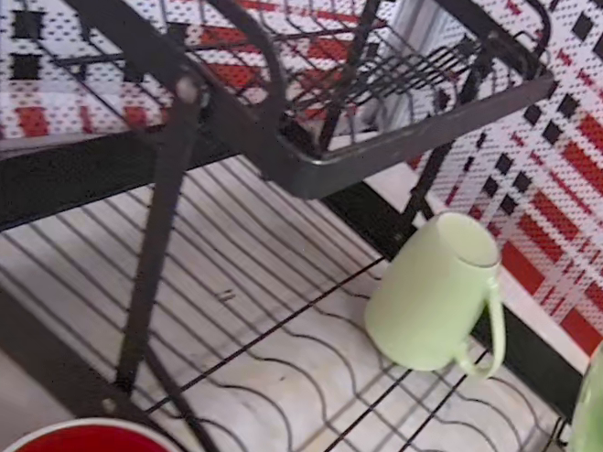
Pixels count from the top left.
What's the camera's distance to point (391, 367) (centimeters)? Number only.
51.8
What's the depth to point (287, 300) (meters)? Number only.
0.542
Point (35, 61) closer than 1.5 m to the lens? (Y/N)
Y.
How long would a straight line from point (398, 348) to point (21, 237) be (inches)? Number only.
10.3
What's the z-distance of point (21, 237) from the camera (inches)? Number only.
20.3
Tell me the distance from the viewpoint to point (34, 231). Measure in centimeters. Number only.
52.3
